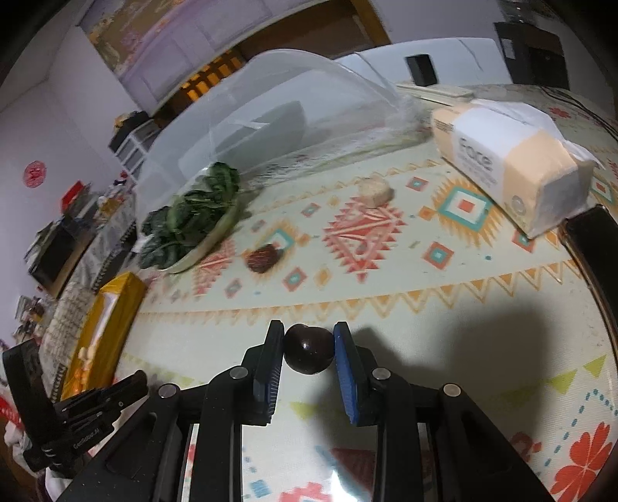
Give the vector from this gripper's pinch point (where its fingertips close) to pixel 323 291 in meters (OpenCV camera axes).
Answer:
(0.012, -0.018, 0.045)

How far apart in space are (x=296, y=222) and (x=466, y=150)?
7.06 inches

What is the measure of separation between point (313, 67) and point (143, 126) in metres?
1.515

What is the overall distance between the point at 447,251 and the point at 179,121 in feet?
1.831

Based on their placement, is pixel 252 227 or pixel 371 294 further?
pixel 252 227

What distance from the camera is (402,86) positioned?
0.363 metres

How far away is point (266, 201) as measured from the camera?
31.3 centimetres

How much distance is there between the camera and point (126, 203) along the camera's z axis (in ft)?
4.247

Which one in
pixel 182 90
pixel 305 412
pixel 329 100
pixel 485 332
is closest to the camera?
pixel 485 332

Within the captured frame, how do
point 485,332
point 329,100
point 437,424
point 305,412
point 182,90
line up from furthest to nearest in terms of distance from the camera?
point 182,90, point 329,100, point 305,412, point 485,332, point 437,424

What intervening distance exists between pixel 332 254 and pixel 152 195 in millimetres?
528

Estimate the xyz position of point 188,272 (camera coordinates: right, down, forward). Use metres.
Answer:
(-0.161, 0.007, 0.301)

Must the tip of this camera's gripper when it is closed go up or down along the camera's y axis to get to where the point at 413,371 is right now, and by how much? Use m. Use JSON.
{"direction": "down", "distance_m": 0.020}

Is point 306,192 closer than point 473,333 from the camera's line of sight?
No

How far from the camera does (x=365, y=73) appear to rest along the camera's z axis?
0.532 m

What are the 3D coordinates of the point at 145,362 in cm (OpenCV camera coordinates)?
(-19.9, 11.8, 22.8)

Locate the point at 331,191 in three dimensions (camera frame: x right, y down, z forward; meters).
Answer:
(0.029, -0.084, 0.253)

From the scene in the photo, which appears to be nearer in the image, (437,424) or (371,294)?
(437,424)

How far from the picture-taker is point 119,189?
132.6 cm

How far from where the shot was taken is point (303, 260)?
20.5 cm

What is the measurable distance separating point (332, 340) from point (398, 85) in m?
0.544

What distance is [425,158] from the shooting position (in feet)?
0.706

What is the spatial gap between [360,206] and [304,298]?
0.339 feet

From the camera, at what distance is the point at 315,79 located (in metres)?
0.249

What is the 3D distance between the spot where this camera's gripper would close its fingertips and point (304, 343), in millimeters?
19

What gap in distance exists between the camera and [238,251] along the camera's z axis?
266mm

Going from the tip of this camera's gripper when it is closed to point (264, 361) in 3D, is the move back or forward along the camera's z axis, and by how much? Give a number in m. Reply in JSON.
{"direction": "back", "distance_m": 0.044}
